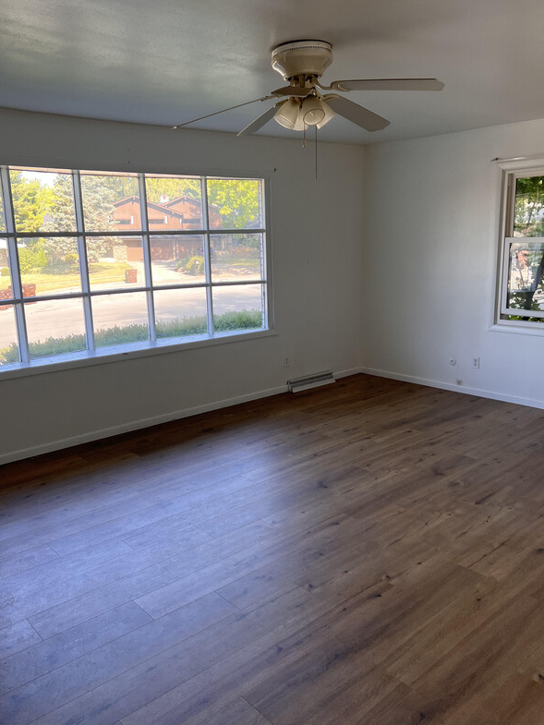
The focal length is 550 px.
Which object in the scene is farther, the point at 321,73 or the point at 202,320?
the point at 202,320

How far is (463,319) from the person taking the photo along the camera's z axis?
5432 millimetres

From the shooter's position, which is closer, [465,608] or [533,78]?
[465,608]

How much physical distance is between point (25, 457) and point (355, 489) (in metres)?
2.48

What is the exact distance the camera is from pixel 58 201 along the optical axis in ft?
13.7

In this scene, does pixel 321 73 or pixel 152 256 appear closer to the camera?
pixel 321 73

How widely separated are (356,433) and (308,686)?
2.68 m

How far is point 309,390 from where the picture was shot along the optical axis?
5.86 metres

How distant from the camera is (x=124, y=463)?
4.06 meters

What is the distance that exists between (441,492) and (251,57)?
2.74 m

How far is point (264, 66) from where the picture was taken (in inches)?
116

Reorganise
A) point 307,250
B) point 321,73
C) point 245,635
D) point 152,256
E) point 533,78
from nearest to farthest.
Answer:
point 245,635 → point 321,73 → point 533,78 → point 152,256 → point 307,250

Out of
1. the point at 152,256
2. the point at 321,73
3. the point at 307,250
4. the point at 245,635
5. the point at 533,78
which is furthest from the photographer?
the point at 307,250

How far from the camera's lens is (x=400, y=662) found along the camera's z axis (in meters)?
2.09

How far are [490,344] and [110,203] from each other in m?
3.68

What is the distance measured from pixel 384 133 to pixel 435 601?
4208 mm

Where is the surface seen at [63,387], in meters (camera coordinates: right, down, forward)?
(-1.63, 0.19, 4.29)

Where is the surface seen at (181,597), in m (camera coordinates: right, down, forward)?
(-0.41, 1.07, 2.52)

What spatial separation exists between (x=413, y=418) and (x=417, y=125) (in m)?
2.56

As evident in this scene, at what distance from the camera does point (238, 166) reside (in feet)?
16.5

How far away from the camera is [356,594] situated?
8.22ft

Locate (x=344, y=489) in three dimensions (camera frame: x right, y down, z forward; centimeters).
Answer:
(47, 82, 356)

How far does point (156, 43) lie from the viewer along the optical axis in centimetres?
255
